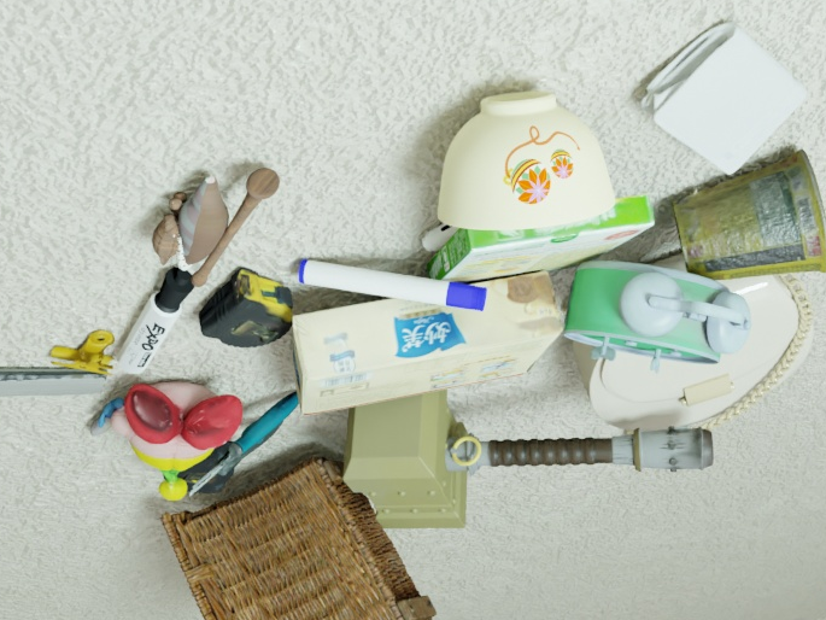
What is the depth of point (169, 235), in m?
0.721
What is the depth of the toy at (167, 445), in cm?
96.3
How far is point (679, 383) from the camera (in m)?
0.977
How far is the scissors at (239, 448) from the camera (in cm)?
100.0
